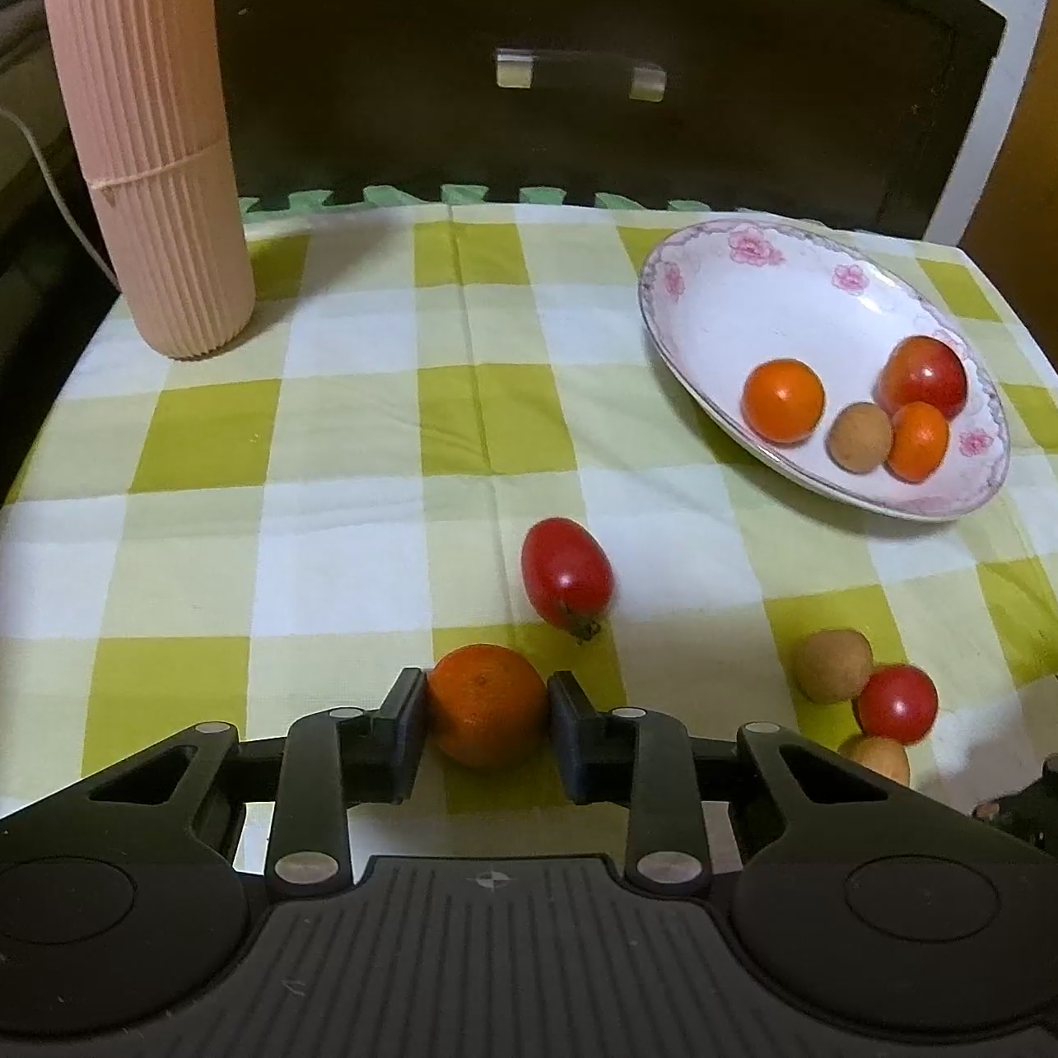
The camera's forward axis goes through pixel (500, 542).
Query: What is the camera-relative position of the ribbed pink cylinder, in m, with the axes x right, y down, z forward?
Result: (-0.117, -0.128, 0.164)
